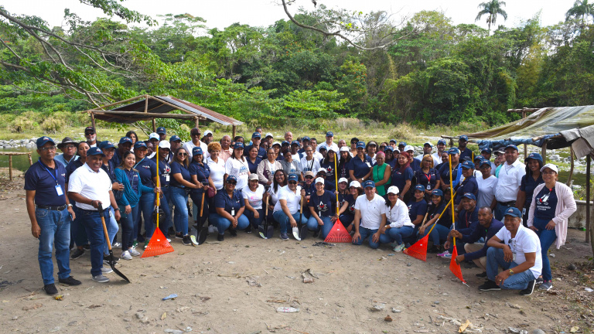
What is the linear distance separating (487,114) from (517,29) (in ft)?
24.5

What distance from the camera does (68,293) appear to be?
477 cm

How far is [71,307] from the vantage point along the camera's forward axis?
4426mm

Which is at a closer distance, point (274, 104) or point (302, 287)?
point (302, 287)

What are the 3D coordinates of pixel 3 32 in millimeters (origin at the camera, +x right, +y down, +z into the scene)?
(-9069, -4170, 12062)

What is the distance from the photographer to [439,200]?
22.4 ft

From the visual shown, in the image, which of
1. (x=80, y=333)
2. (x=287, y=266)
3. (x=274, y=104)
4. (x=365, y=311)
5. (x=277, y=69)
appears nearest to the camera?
(x=80, y=333)

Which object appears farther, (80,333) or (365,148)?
(365,148)

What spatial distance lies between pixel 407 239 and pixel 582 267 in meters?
2.60

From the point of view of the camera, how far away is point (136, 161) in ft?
21.5

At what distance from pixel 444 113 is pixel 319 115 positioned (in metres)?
10.9

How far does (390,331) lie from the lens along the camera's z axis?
4.20 metres

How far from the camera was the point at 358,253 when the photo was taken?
6.69 metres

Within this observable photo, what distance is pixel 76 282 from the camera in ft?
16.4

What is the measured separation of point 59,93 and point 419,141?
768 inches

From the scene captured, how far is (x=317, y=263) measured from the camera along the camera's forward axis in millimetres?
6180

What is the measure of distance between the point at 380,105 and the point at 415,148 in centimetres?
1420

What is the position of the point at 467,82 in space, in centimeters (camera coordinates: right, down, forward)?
(1375, -683, 3148)

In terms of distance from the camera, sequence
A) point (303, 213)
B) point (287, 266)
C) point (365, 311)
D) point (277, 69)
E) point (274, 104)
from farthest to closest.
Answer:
point (277, 69), point (274, 104), point (303, 213), point (287, 266), point (365, 311)

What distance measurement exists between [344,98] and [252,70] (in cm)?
852

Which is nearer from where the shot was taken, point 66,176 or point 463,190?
point 66,176

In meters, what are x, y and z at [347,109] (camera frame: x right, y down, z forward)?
(4.61, -5.25, 35.56)

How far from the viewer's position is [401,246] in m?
6.84
